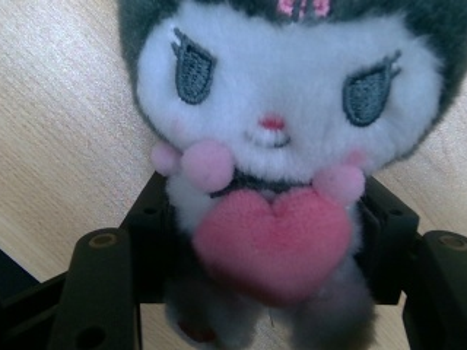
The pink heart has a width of 0.028 m.
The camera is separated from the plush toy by 0.056 m.
